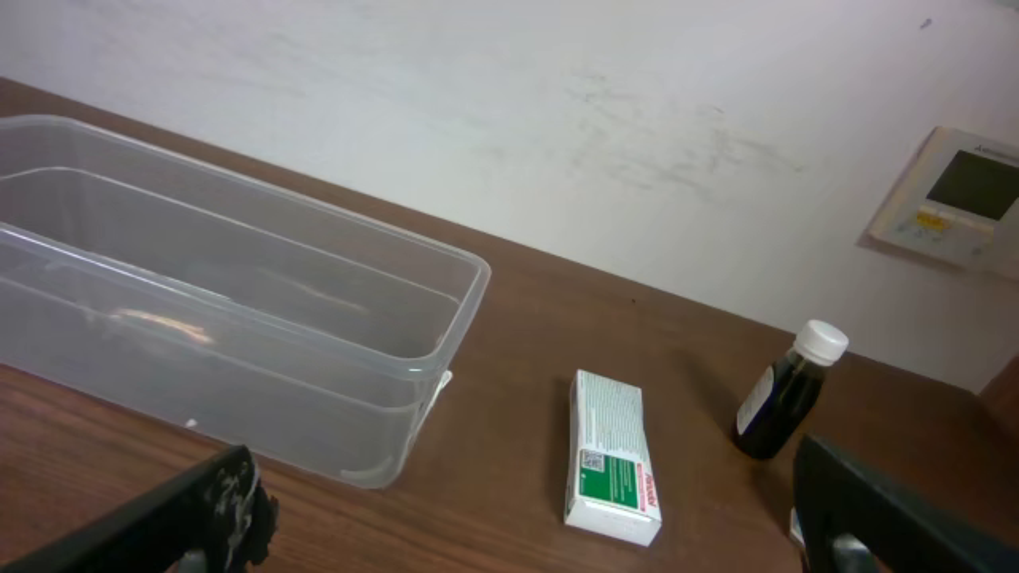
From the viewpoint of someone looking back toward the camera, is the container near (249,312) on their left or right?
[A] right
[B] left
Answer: [A]
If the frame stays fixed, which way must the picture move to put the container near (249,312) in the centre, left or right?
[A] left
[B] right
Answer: [B]
